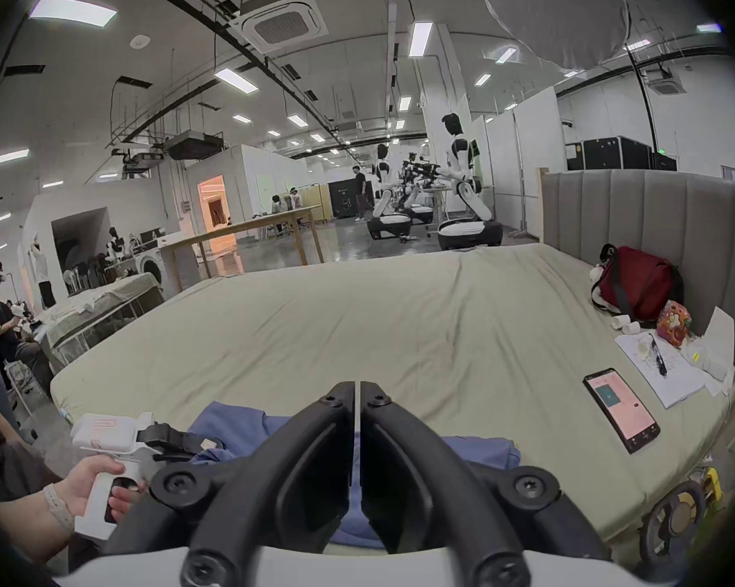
What is the depth value of the point at (x=262, y=346)? Use metres. 0.56
is the point at (x=516, y=193) further away than 2 m from cam
True or false? true
I'm trying to figure out if the point at (x=523, y=102) or the point at (x=368, y=293) is closer to the camera. Which? point at (x=368, y=293)
Which is further into the scene, the point at (x=321, y=291) or the point at (x=215, y=111)? point at (x=215, y=111)
is the point at (x=289, y=161) closer than 14 m to the camera
True or false? true
how far is it the point at (x=321, y=291) to the point at (x=289, y=161)
Use metres. 8.18
